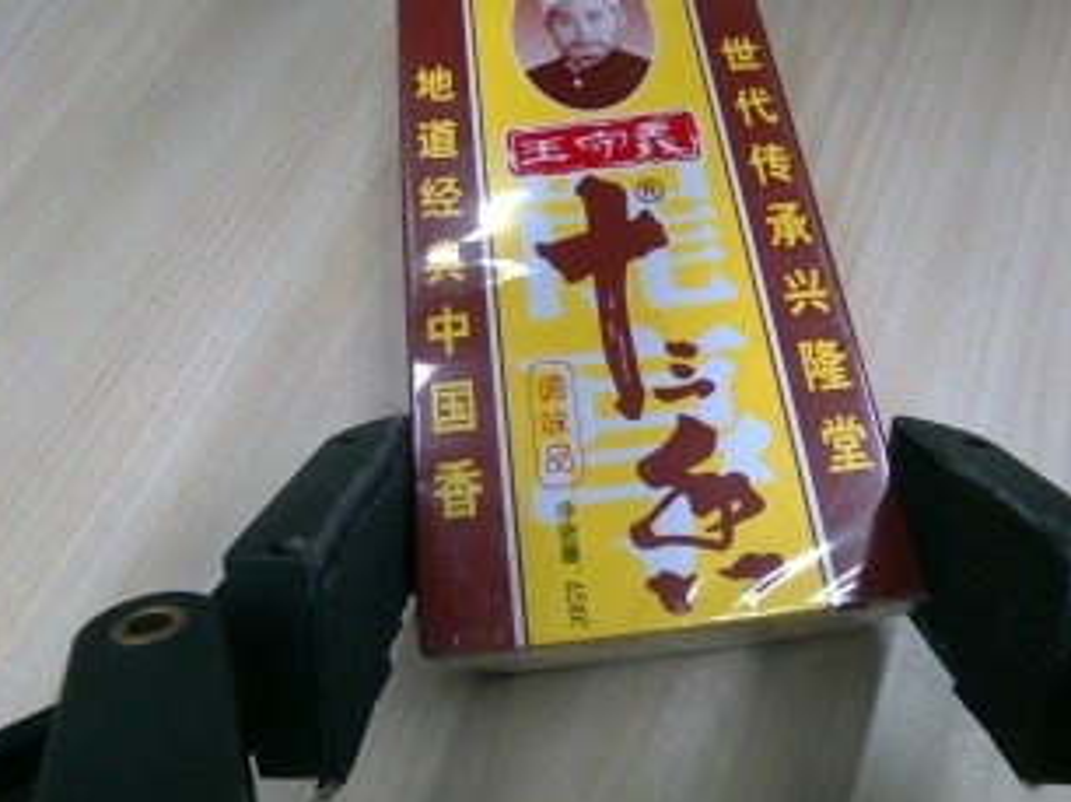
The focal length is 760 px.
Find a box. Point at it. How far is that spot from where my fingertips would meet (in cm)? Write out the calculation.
Where the fingertips would meet: at (649, 470), depth ≈ 11.4 cm
Box: at (659, 516), depth ≈ 8.9 cm
Forward = object depth - fingertip depth = 8.9 - 11.4 = -2.5 cm
Right of the fingertips ≈ -0.1 cm
Down from the fingertips ≈ 0.4 cm
Straight-line distance = √(forward² + right² + down²) = √((-2.5)² + (-0.1)² + 0.4²) = 2.5 cm
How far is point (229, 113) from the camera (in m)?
0.145
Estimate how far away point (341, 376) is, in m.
0.124
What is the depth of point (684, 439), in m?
0.093
